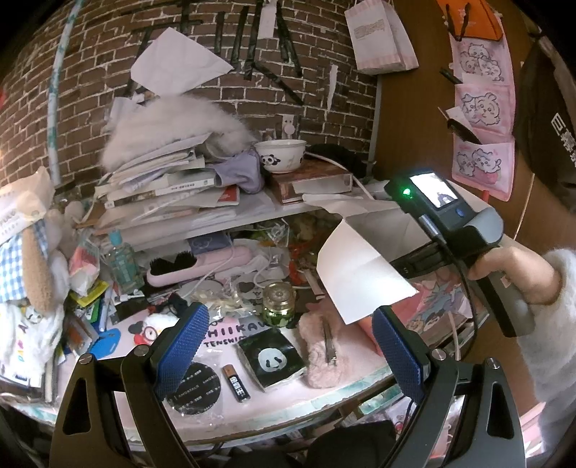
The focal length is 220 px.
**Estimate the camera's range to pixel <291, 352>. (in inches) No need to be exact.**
That's 10 inches.

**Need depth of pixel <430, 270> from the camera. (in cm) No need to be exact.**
Somewhere near 17 centimetres.

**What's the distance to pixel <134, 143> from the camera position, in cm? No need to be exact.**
Roughly 36 centimetres from the viewpoint.

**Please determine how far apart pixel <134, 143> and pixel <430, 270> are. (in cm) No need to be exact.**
Approximately 56 centimetres.

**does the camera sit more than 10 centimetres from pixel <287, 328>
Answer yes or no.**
yes

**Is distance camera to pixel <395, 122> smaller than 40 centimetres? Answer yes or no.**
no

